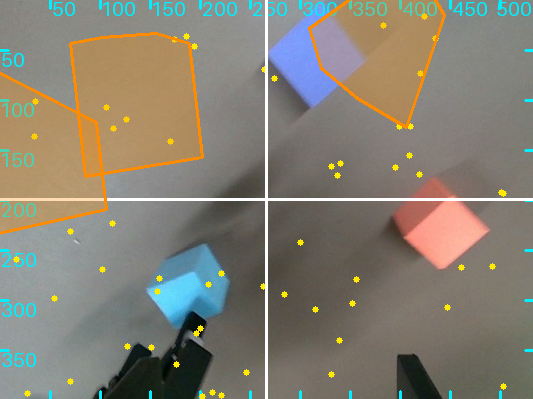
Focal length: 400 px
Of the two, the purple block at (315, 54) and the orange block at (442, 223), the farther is the orange block.
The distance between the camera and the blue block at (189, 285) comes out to 400 millimeters.
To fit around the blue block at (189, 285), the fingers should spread 82 millimeters.
